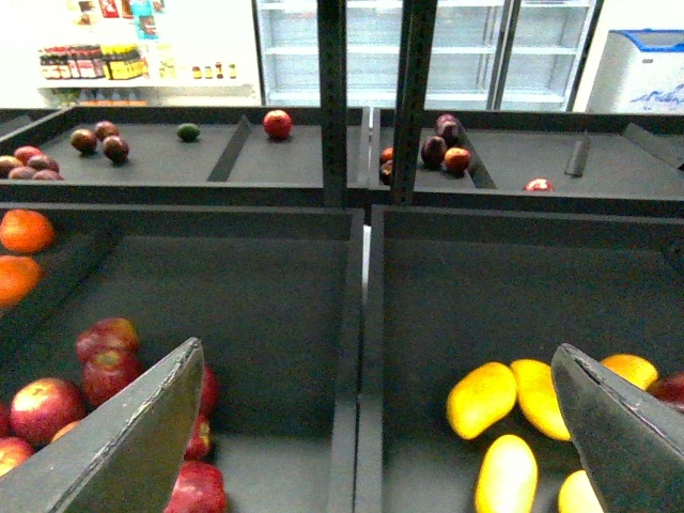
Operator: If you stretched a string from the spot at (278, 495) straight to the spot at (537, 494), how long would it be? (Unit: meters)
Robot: Close to 0.287 m.
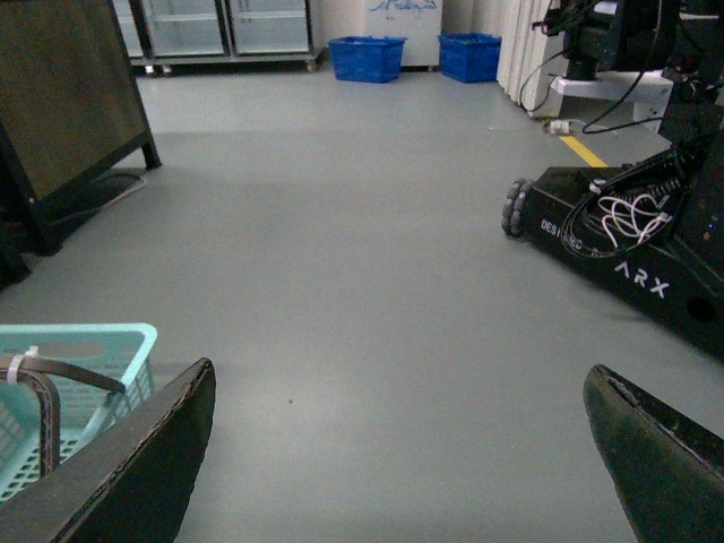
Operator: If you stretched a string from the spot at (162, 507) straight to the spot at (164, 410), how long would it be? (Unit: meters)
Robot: Close to 0.017 m.
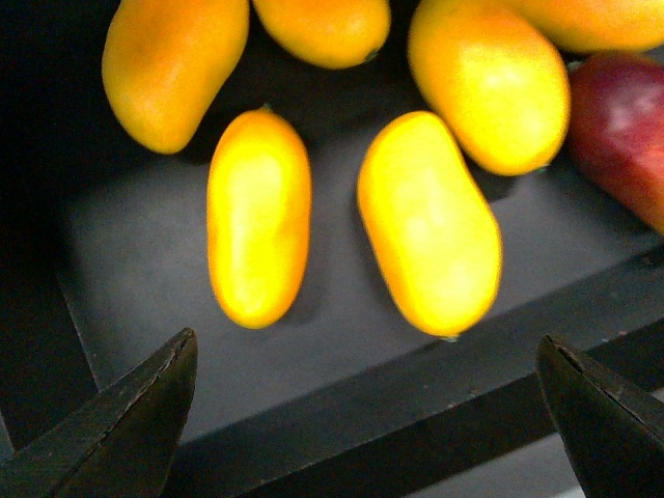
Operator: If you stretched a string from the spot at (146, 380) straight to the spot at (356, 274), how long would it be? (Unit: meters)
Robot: Close to 0.173 m.
